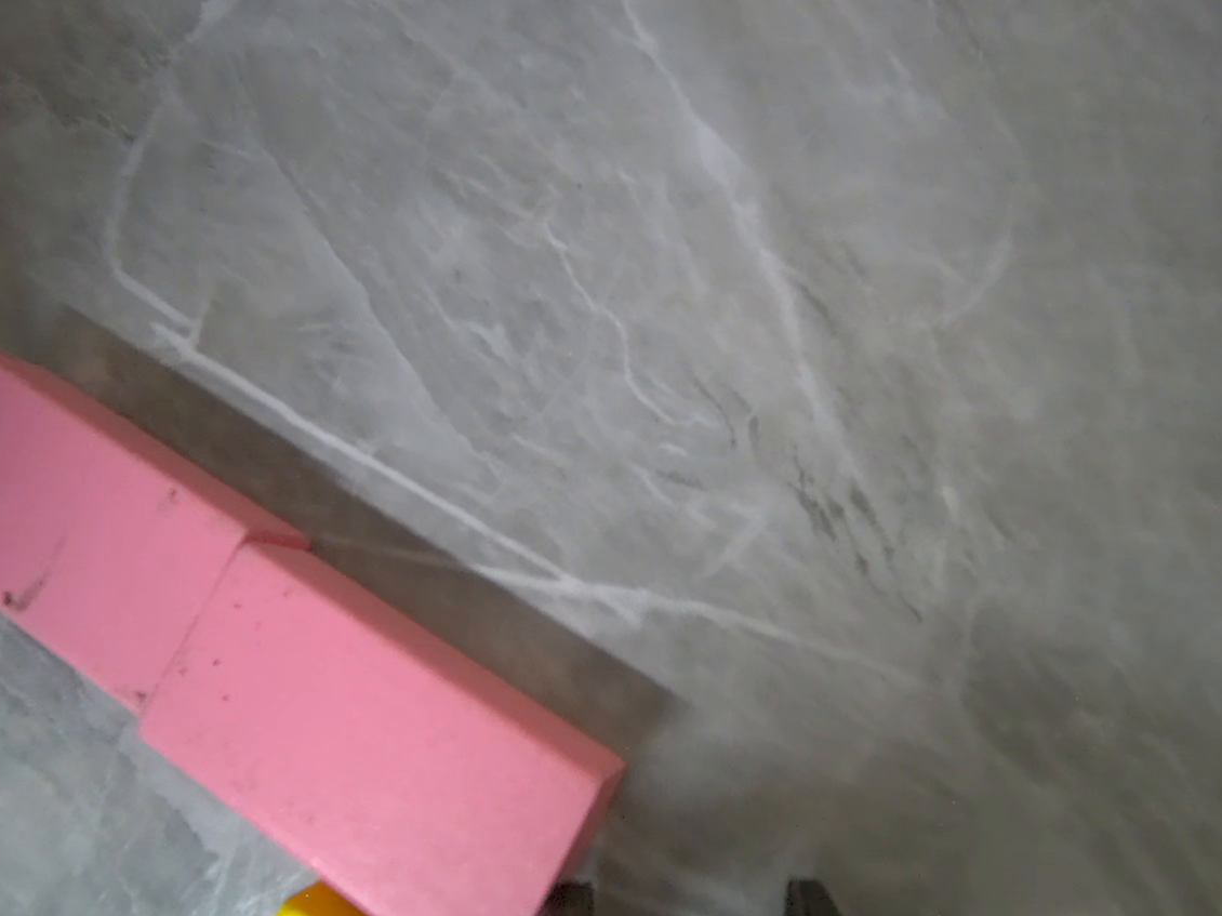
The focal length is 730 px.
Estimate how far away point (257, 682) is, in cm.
9.8
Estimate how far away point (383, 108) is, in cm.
12.8
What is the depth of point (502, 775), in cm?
9.2
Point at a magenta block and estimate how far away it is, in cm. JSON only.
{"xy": [400, 769], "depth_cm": 9.4}
